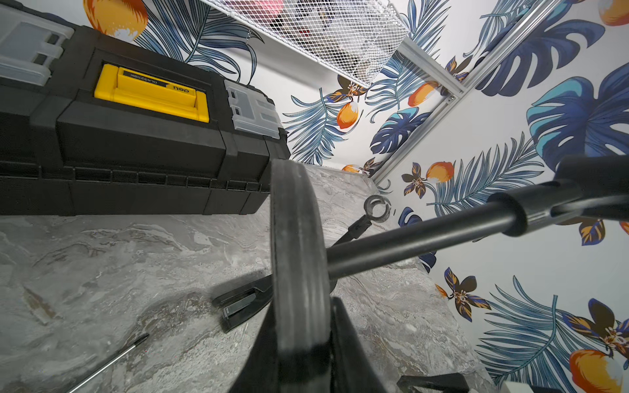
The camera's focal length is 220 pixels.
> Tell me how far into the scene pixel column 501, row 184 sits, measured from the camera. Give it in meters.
0.599 m
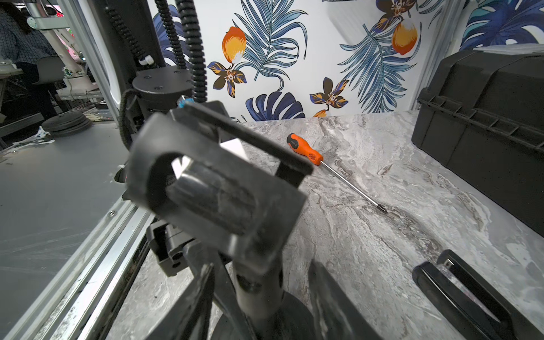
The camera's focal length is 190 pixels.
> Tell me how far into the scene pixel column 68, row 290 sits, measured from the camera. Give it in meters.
0.238 m
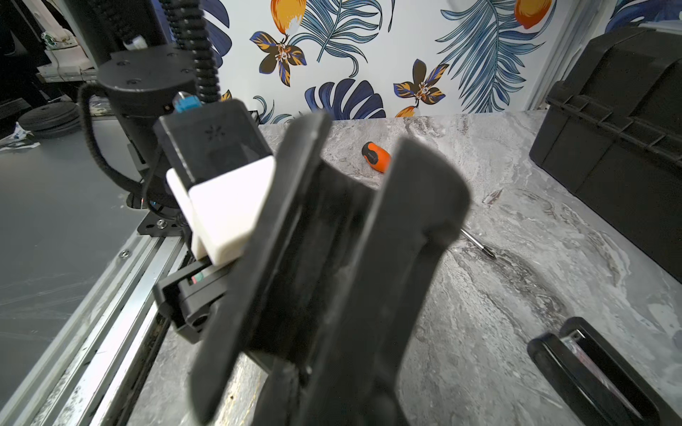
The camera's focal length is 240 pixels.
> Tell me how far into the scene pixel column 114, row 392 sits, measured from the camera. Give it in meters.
0.206 m
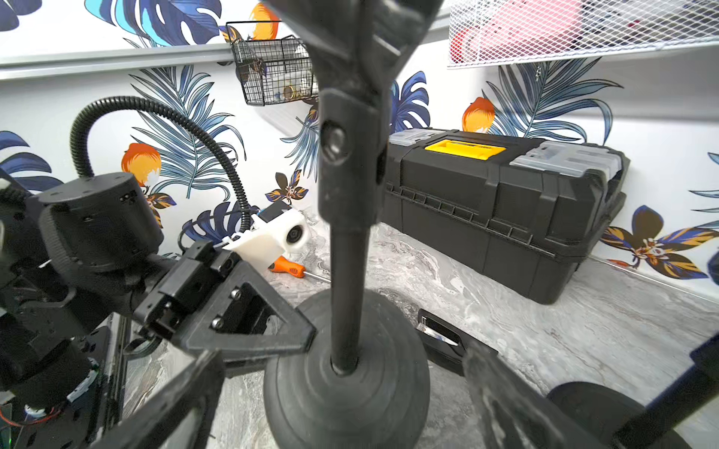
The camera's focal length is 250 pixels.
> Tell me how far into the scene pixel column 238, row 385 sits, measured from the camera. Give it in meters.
0.332 m
